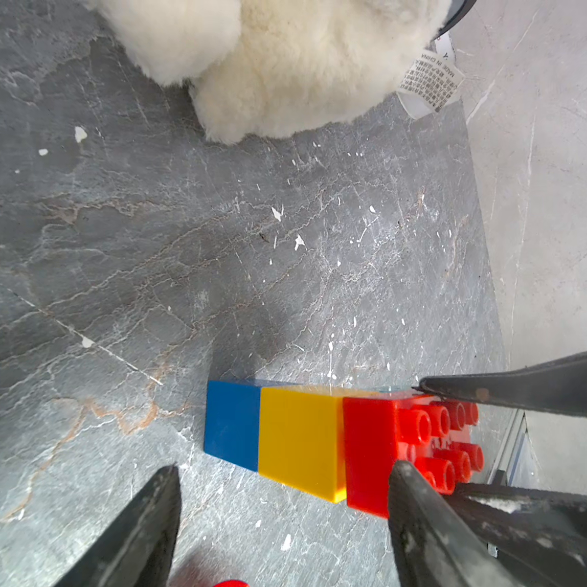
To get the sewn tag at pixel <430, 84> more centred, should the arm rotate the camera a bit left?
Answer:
no
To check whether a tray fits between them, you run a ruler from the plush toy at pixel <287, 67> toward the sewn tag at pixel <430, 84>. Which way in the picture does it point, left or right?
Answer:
right
